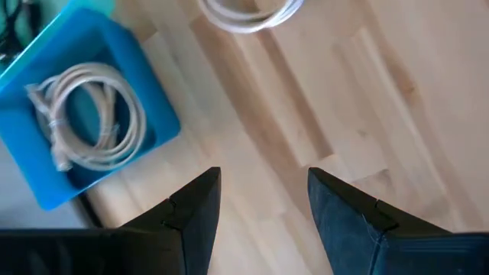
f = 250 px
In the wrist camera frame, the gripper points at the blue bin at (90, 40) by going up.
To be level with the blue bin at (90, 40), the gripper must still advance 27 cm.
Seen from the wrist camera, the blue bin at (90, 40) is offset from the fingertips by 23 cm to the left.
